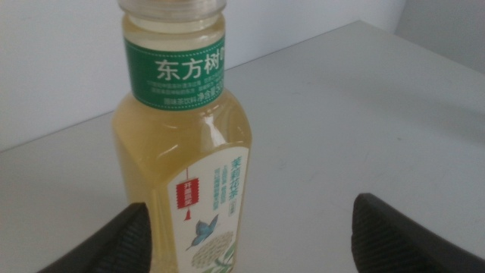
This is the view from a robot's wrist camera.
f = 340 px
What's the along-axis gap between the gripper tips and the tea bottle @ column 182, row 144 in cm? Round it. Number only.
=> 3
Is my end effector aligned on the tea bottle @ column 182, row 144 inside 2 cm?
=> No
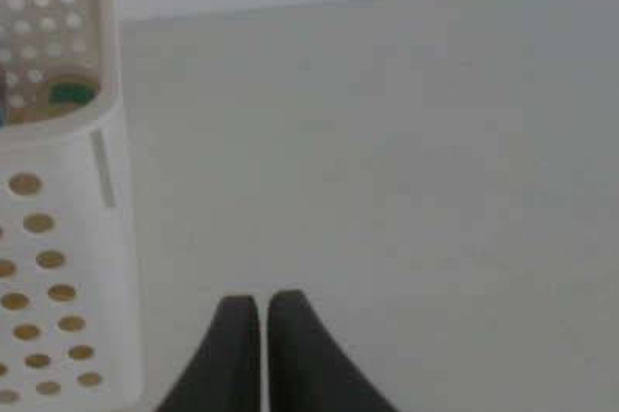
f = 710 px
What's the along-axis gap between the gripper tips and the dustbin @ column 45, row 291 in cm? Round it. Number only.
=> 11
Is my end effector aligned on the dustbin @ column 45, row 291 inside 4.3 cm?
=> No
